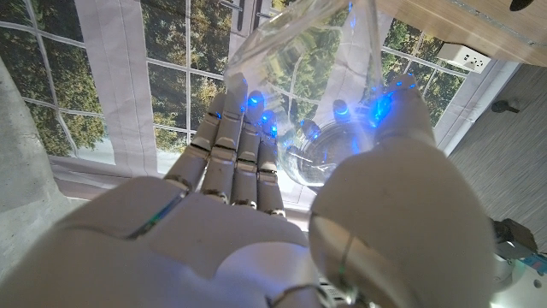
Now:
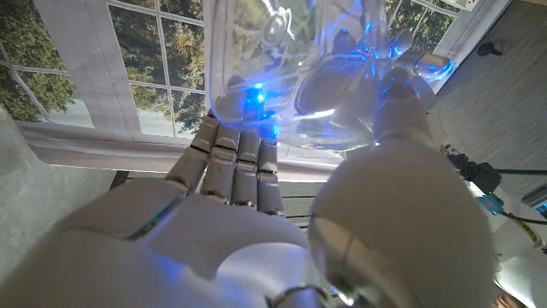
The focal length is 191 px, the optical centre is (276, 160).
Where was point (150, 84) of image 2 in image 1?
[172, 127]
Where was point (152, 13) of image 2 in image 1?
[183, 69]
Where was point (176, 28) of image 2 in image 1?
[202, 82]
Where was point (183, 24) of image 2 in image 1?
[208, 78]
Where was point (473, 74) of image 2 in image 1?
[491, 129]
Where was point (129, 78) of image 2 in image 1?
[154, 122]
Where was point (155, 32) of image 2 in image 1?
[184, 84]
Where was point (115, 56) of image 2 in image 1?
[146, 102]
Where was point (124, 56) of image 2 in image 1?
[153, 103]
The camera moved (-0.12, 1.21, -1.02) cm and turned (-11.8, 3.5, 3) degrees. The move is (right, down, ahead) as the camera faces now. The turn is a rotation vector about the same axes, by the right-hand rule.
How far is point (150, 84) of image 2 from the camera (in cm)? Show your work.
Match in image 1: (172, 127)
Lens distortion: small
With the camera's turn undone = (172, 127) rotated by (11.8, -3.5, -3) degrees = (147, 89)
Shift in y = 89 − 84 = 5 px, too small to triangulate
Depth by eye ≈ 63.3 cm
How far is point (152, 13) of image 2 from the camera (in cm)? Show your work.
Match in image 1: (183, 69)
Lens distortion: small, but non-square pixels can throw off triangulation
Depth by eye ≈ 51.7 cm
